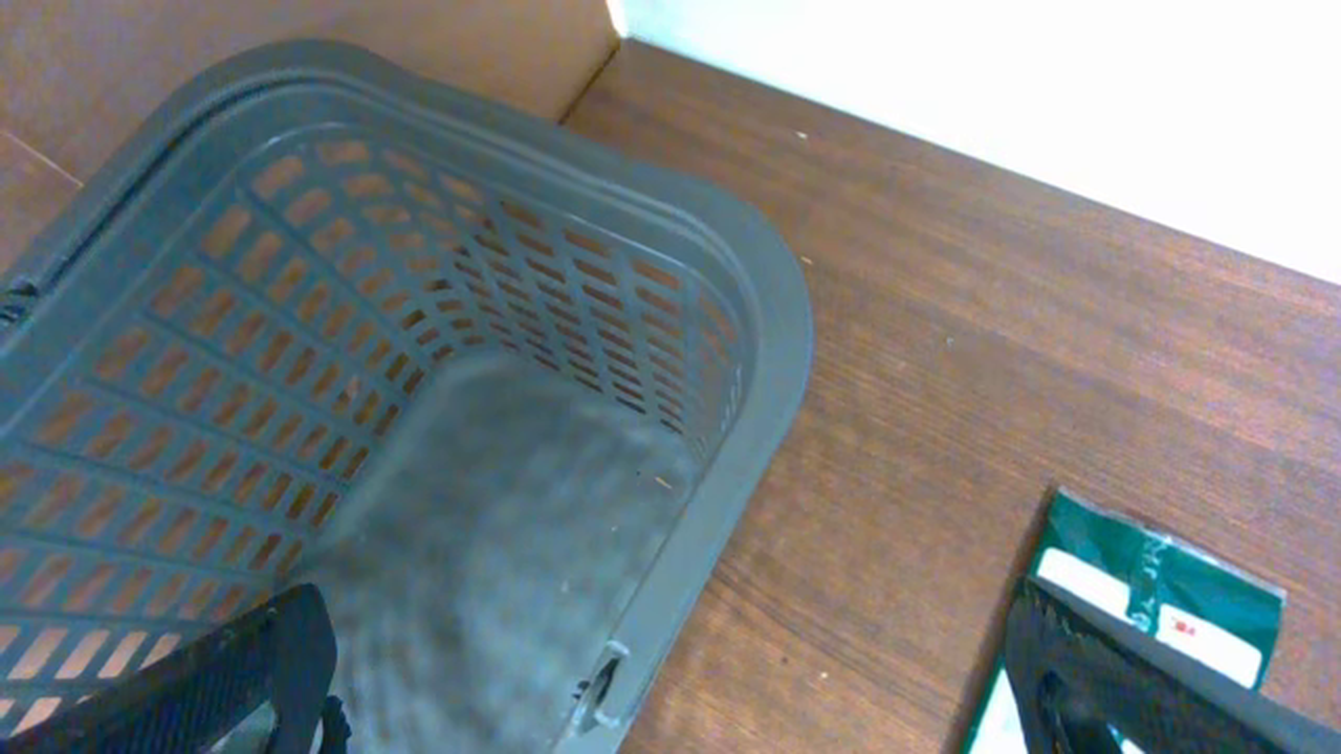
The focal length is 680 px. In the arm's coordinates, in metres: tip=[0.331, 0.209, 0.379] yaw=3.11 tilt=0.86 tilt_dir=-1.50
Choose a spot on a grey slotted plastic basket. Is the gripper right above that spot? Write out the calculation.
Grey slotted plastic basket: at (407, 338)
Spot straight below the gripper: (732, 658)
Error right in the picture ≈ -0.221 m
Error up in the picture ≈ 0.205 m
Picture right, in the arm's axes = (cos(yaw), sin(yaw)) = (cos(3.11), sin(3.11)) = (-1.000, 0.032)
Picture up, in the arm's axes = (-sin(yaw), cos(yaw)) = (-0.032, -1.000)
Move = error right × picture right + error up × picture up = -0.221 × (-1.000, 0.032) + 0.205 × (-0.032, -1.000) = (0.214, -0.212) m
Goal = tip + move = (0.331, 0.209) + (0.214, -0.212) = (0.545, -0.003) m
Length of the move = √(0.214² + (-0.212)²) = 0.301 m
Lined up (within 0.02 m)? 0.301 ≥ 0.02, so no
